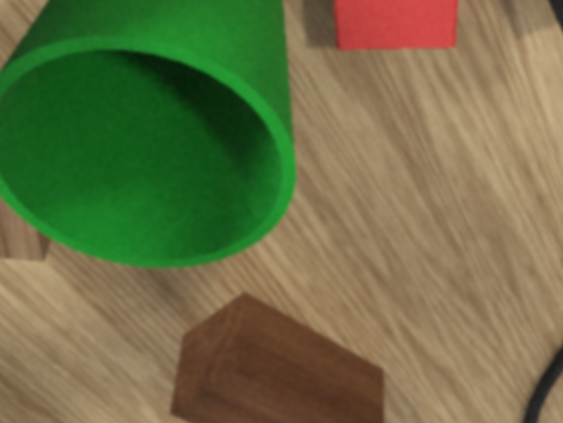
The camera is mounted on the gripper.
With the point at [277, 244] set to zero depth, the point at [400, 422] sits at 87 mm.
The camera depth at the cup near [153, 119] is 239 mm.
The actual distance between the cup near [153, 119] and the point at [228, 335] is close to 141 mm.
In camera coordinates, the point at [123, 58] has a depth of 245 mm.
The point at [190, 202] is at a depth of 222 mm.
The photo places the point at [200, 301] at a depth of 373 mm.
The point at [68, 386] lies at roughly 425 mm from the camera.
